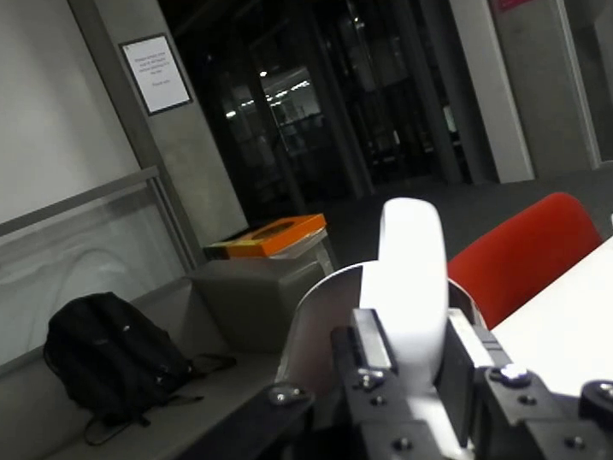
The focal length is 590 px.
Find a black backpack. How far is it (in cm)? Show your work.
Location: (116, 361)
Opposite edges: (64, 386), (166, 334)
Size in pixels = √((166 − 64)² + (386 − 334)²) = 114 px
True size ≈ 35.2 cm
Distance = focal length × true size / size in pixels = 590 × 35.2 / 114 = 182.2 cm
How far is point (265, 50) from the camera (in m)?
5.755
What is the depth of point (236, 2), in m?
5.673
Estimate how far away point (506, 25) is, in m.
4.133
